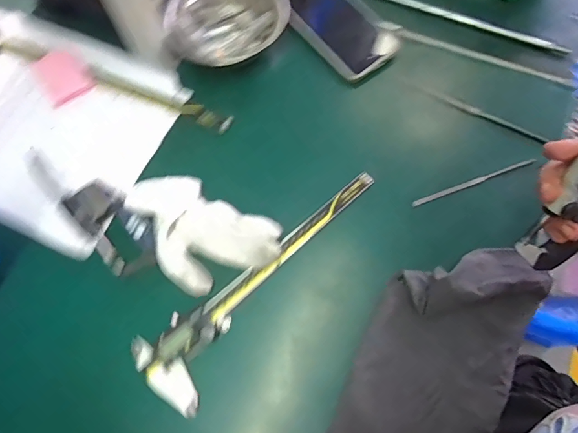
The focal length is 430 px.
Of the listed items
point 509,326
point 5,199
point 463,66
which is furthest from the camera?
point 463,66

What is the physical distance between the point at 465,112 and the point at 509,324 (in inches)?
9.10

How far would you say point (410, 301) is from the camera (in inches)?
15.23

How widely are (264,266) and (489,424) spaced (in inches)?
9.34

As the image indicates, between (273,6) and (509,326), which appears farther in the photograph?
(273,6)

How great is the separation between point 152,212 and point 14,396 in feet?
0.699

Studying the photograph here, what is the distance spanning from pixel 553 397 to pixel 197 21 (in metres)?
0.553

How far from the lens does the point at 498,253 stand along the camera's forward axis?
404mm

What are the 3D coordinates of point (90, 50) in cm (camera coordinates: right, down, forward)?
(-23.2, -19.3, 50.4)

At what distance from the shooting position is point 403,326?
381mm

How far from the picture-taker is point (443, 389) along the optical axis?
14.51 inches

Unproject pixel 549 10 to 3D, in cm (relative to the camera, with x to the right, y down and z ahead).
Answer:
(34.1, -27.0, 56.8)

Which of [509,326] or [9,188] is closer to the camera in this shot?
[509,326]

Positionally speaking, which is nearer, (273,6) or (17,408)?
(17,408)

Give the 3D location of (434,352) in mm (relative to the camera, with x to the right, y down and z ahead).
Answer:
(126, 118, 374)

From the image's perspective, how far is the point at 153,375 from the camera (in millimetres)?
385

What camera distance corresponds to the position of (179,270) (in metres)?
0.416

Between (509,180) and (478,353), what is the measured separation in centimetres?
17.1

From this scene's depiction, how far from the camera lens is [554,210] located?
31.3cm

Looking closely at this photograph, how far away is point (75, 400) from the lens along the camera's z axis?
423 millimetres

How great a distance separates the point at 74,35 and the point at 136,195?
0.230 meters

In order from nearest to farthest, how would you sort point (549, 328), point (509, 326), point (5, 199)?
1. point (509, 326)
2. point (5, 199)
3. point (549, 328)

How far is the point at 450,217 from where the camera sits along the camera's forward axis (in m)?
0.473
